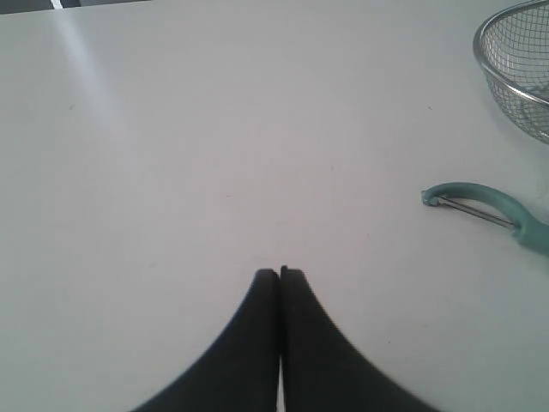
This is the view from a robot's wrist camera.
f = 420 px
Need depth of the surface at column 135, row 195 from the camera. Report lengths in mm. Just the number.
345

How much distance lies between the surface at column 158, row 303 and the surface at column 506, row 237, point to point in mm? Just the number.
234

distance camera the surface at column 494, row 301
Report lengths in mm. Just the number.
252

